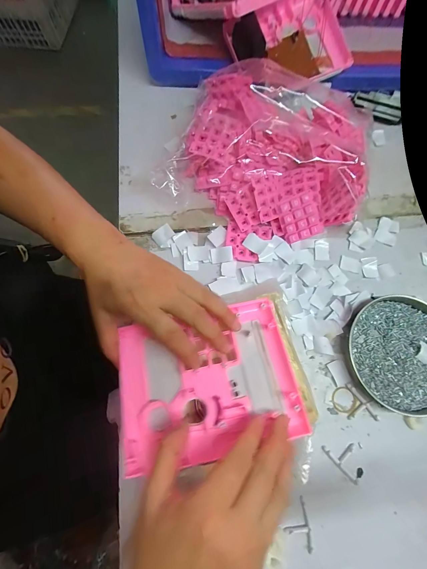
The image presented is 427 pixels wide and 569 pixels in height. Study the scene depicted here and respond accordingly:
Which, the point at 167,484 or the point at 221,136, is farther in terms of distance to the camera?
the point at 221,136

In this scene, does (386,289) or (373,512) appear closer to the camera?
(373,512)

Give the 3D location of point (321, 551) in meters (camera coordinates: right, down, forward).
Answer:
(0.113, 0.279, 0.272)

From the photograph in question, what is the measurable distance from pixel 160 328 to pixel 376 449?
0.291 metres

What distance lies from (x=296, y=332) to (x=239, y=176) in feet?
0.712

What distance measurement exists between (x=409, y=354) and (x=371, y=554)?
21.7cm

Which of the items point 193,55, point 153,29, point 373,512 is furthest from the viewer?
point 193,55

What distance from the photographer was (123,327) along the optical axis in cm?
27.3

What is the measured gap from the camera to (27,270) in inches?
15.71

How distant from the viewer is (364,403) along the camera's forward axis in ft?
1.018

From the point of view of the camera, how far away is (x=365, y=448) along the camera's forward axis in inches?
11.86

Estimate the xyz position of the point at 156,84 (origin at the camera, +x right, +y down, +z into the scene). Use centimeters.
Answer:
(-9.7, -33.9, 44.1)

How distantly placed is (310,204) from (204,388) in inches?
10.09

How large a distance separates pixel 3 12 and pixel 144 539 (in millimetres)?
2011

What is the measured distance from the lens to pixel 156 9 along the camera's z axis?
1.200ft

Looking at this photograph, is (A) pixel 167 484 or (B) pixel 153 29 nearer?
(A) pixel 167 484

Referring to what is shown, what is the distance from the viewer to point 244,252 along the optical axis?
35.3 centimetres

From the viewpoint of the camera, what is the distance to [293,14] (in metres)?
0.397

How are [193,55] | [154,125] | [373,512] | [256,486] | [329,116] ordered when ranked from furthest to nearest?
[154,125] > [193,55] > [329,116] > [373,512] > [256,486]

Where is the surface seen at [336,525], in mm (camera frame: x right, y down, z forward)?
(133, 260, 280)

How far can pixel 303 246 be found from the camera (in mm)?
364

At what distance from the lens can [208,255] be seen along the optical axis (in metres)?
0.356

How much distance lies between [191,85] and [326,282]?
39.5cm
